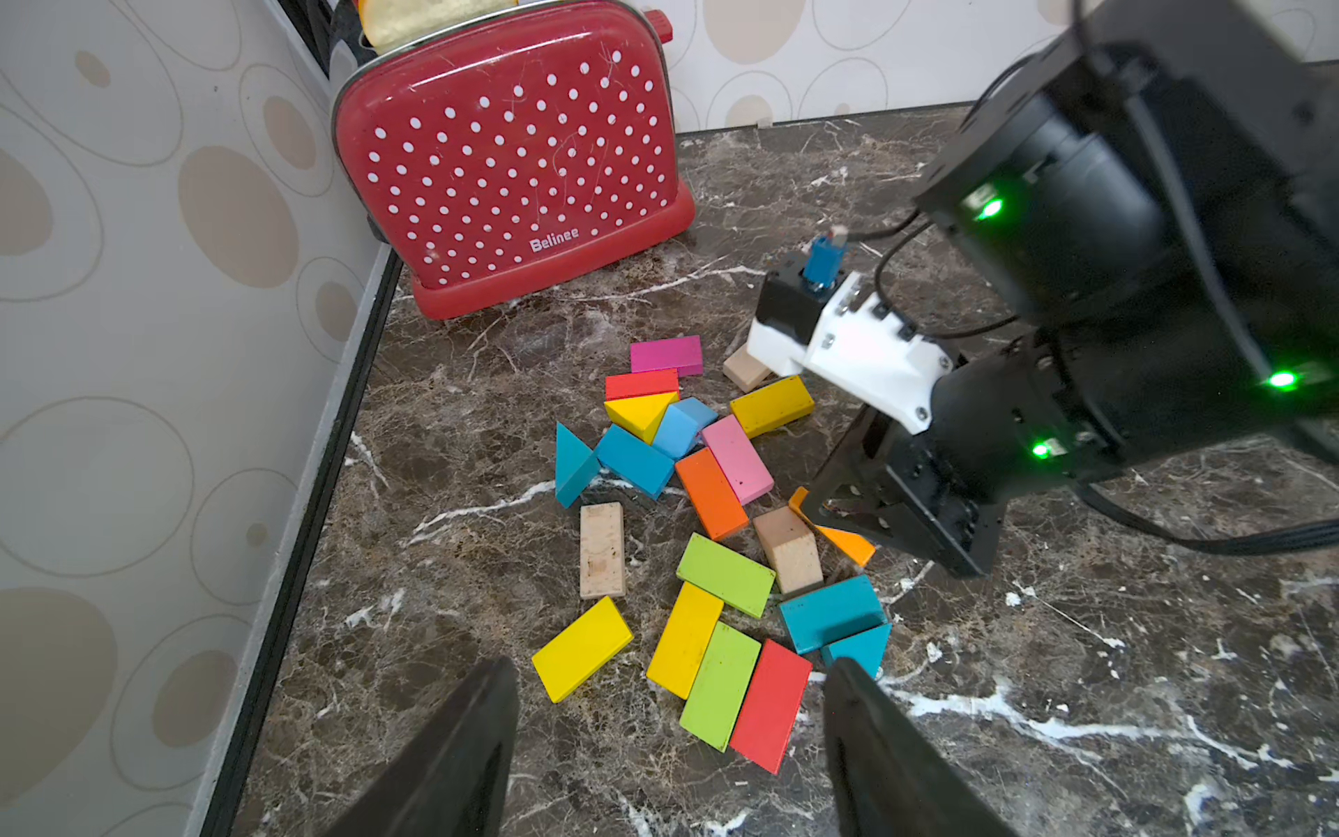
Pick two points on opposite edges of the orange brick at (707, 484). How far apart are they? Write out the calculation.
Actual size ≈ 6.1 cm
Opposite edges: (692, 454), (731, 534)
Size in pixels = √((731 - 692)² + (534 - 454)²) = 89 px
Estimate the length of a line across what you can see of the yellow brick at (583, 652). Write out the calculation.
Actual size ≈ 3.1 cm
Opposite edges: (564, 629), (597, 669)
Size in pixels = √((597 - 564)² + (669 - 629)²) = 52 px
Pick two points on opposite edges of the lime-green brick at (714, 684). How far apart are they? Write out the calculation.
Actual size ≈ 3.0 cm
Opposite edges: (696, 677), (744, 695)
Size in pixels = √((744 - 696)² + (695 - 677)²) = 51 px
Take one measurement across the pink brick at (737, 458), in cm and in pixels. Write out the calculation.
Actual size ≈ 6.2 cm
Opposite edges: (716, 422), (759, 496)
Size in pixels = √((759 - 716)² + (496 - 422)²) = 86 px
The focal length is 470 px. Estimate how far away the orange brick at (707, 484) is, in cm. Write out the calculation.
Depth = focal length × actual size / size in pixels = 470 × 6.1 / 89 = 32.2 cm
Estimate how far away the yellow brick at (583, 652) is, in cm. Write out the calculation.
Depth = focal length × actual size / size in pixels = 470 × 3.1 / 52 = 28.0 cm
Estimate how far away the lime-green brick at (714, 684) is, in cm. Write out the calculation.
Depth = focal length × actual size / size in pixels = 470 × 3.0 / 51 = 27.6 cm
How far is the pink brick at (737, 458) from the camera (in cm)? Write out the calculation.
Depth = focal length × actual size / size in pixels = 470 × 6.2 / 86 = 33.9 cm
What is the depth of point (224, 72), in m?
0.39
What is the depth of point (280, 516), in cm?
41.9
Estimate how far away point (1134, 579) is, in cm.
29.9
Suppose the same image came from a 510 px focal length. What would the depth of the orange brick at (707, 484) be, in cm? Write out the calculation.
Depth = focal length × actual size / size in pixels = 510 × 6.1 / 89 = 35.0 cm
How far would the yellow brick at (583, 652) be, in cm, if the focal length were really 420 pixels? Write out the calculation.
Depth = focal length × actual size / size in pixels = 420 × 3.1 / 52 = 25.0 cm
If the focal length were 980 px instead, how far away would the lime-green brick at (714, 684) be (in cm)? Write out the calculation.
Depth = focal length × actual size / size in pixels = 980 × 3.0 / 51 = 57.6 cm
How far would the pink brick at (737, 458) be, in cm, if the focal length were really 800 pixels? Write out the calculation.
Depth = focal length × actual size / size in pixels = 800 × 6.2 / 86 = 57.7 cm
